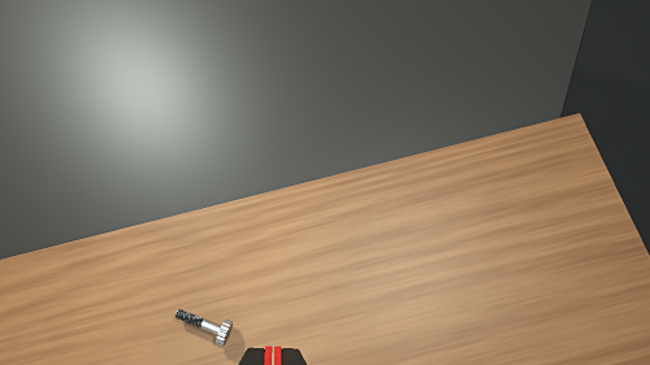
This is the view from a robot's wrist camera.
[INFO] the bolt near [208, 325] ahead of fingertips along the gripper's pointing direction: 10.2 centimetres.
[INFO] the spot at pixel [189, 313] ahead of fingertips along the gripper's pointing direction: 10.6 centimetres.
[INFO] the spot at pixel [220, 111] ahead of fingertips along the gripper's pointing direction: 17.1 centimetres.
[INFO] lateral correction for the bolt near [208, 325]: Left 3.7 centimetres.
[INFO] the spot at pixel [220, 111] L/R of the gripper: Left.
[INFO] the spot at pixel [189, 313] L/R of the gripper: Left.
